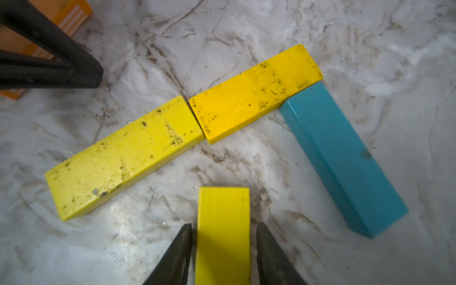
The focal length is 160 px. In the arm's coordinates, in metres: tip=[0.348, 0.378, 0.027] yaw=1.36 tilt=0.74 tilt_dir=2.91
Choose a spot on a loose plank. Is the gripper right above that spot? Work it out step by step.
Loose plank: pixel (223, 234)
Spot straight below the gripper: (225, 232)
Gap right in the image ~ -0.002 m
Gap up in the image ~ 0.002 m
Image right, in the arm's axes = (cos(yaw), sin(yaw)) = (cos(1.36), sin(1.36)) = (0.209, 0.978)
Image up, in the arm's axes = (-sin(yaw), cos(yaw)) = (-0.978, 0.209)
Move = gap right * image right + gap up * image up = -0.002 * (0.209, 0.978) + 0.002 * (-0.978, 0.209) = (-0.002, -0.002) m
Target = tip + move = (0.348, 0.378) + (-0.002, -0.002) = (0.346, 0.376) m
Distance to move = sqrt((-0.002)**2 + (-0.002)**2) = 0.003 m
Lined up (within 0.02 m)? 0.003 < 0.02, so yes
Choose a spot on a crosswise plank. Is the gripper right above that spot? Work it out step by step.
Crosswise plank: pixel (343, 157)
Spot straight below the gripper: (225, 232)
Gap right in the image ~ 0.071 m
Gap up in the image ~ 0.041 m
Image right, in the arm's axes = (cos(yaw), sin(yaw)) = (cos(1.36), sin(1.36)) = (0.209, 0.978)
Image up, in the arm's axes = (-sin(yaw), cos(yaw)) = (-0.978, 0.209)
Move = gap right * image right + gap up * image up = 0.071 * (0.209, 0.978) + 0.041 * (-0.978, 0.209) = (-0.025, 0.078) m
Target = tip + move = (0.348, 0.378) + (-0.025, 0.078) = (0.323, 0.456) m
Distance to move = sqrt((-0.025)**2 + 0.078**2) = 0.082 m
Lined up (within 0.02 m)? 0.082 >= 0.02, so no
